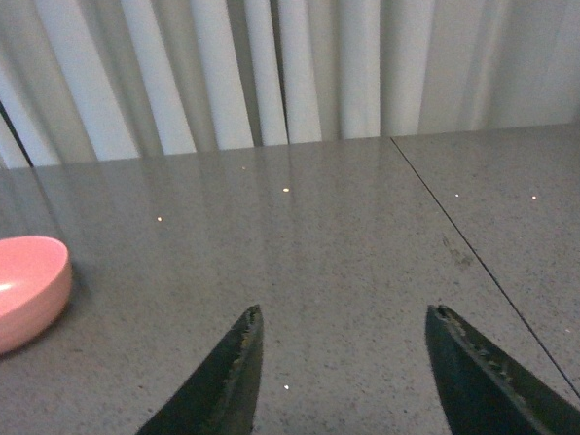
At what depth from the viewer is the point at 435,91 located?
0.70 meters

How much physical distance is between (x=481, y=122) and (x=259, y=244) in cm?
54.6

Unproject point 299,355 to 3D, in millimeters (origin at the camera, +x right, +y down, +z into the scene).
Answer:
(7, 109, 302)

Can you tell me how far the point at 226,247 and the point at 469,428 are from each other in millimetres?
381

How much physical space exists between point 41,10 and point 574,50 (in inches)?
34.61

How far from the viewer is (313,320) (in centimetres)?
33.5

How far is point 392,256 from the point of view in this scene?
406 mm

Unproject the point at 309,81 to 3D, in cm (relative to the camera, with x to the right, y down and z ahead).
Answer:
(3.4, -23.1, 66.3)

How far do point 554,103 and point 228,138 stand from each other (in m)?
0.61

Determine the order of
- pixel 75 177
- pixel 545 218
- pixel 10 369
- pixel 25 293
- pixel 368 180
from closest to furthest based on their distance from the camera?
1. pixel 10 369
2. pixel 25 293
3. pixel 545 218
4. pixel 368 180
5. pixel 75 177

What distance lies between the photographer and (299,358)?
0.986 feet

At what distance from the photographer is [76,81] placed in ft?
2.14

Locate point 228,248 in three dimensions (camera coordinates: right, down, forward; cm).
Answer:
(-7.0, 3.6, 44.2)

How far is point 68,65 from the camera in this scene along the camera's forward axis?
64.1cm

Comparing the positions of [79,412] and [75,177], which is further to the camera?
[75,177]

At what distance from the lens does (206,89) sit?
67.3cm

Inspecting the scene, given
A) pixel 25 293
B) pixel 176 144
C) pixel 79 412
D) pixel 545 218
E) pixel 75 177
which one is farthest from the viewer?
pixel 176 144

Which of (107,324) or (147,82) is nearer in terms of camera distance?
(107,324)

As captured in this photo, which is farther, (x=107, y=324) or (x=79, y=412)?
(x=107, y=324)

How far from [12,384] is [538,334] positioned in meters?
0.42

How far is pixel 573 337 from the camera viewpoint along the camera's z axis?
0.30 meters

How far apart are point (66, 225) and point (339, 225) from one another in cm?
36.1

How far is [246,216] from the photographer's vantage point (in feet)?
1.64
